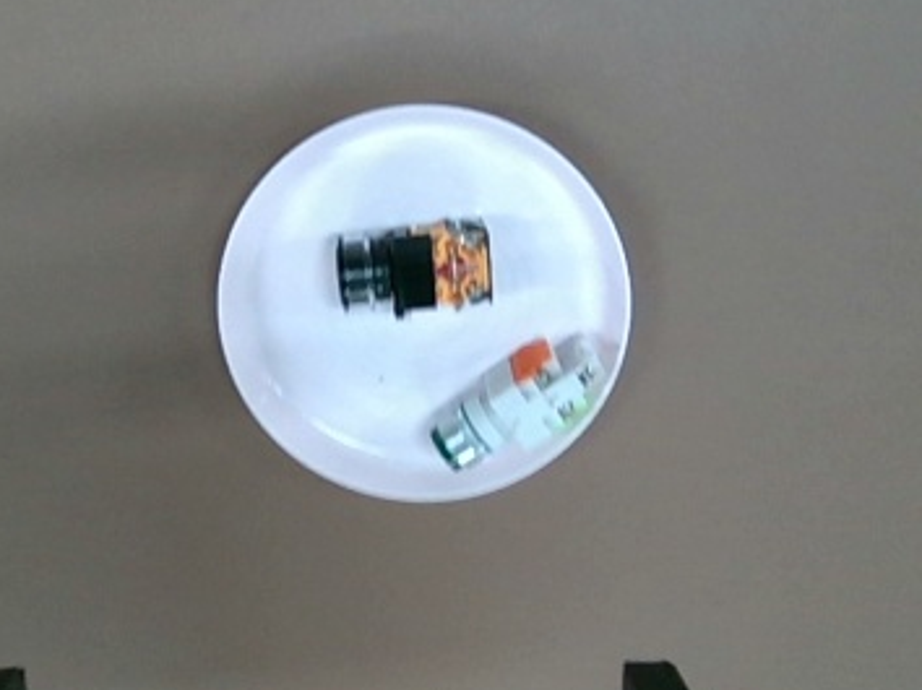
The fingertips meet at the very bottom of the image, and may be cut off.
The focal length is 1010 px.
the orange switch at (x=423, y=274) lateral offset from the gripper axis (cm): right by 2.7
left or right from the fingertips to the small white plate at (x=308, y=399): left
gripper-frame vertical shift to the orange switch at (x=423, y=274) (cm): up by 4.6
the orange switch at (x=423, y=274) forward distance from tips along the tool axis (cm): 27.6
